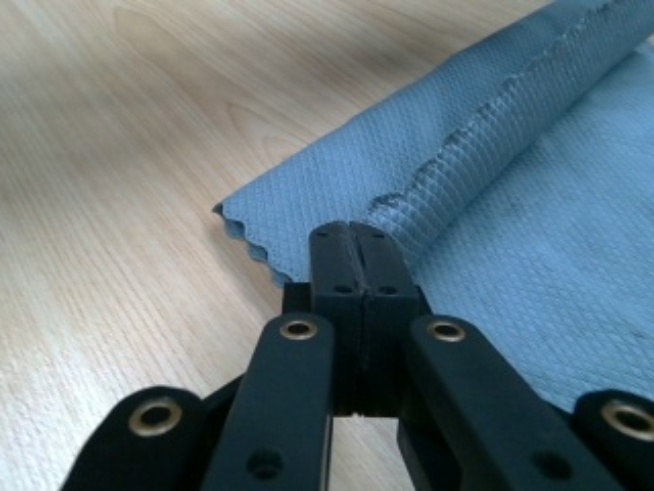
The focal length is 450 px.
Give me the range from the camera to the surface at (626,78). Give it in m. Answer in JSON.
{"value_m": 0.220}
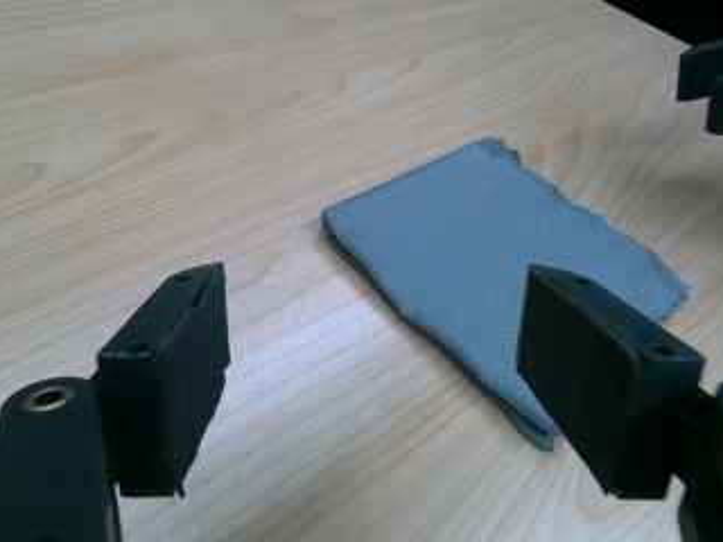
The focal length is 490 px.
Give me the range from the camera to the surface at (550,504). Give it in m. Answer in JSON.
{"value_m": 0.154}
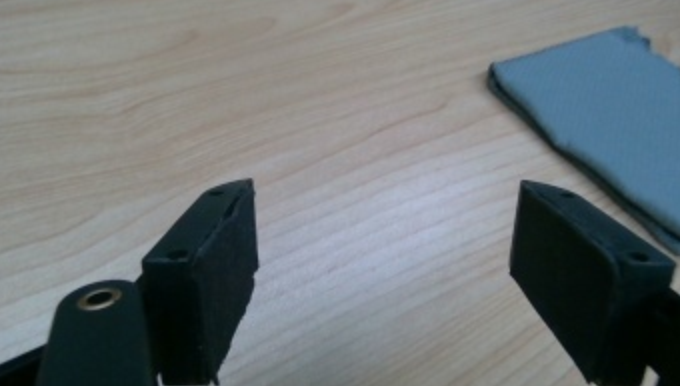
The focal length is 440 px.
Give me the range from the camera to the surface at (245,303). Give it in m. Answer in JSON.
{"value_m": 0.092}
